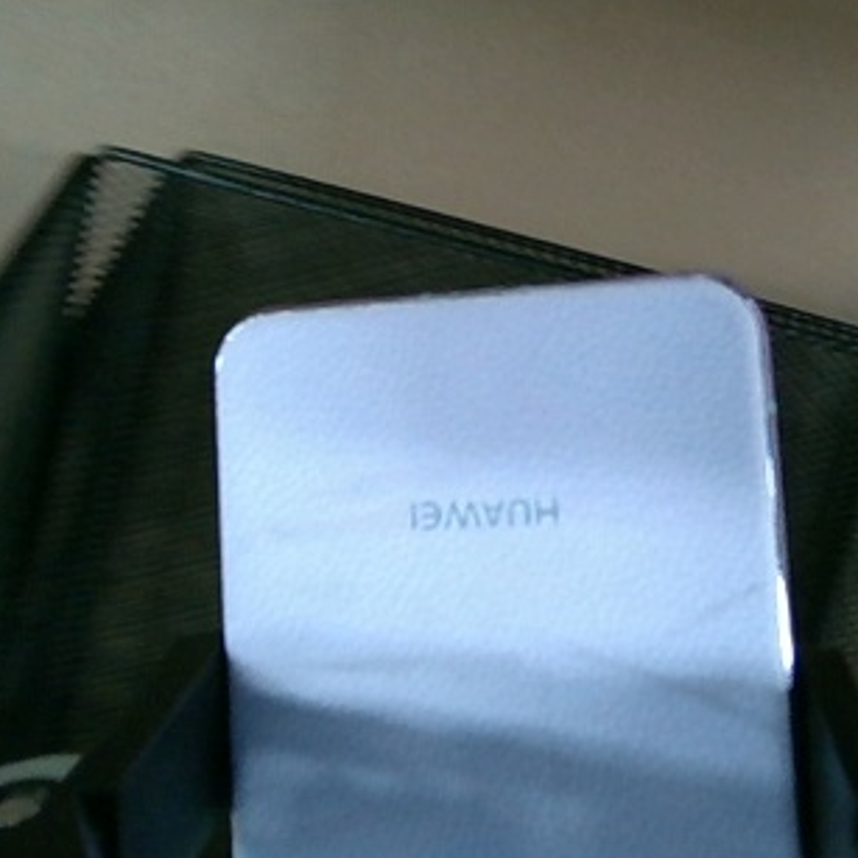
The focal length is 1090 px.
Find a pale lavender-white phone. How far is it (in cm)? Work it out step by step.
Location: (507, 568)
Edges: (225, 637), (795, 612)
Size in the image = √((795 - 225)² + (637 - 612)²) = 571 px
Real size ≈ 7.3 cm
Distance from the camera = focal length · real size / size in the image = 1090 · 7.3 / 571 = 13.9 cm
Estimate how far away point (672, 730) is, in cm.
13.2
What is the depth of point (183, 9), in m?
0.327
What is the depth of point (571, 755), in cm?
13.3
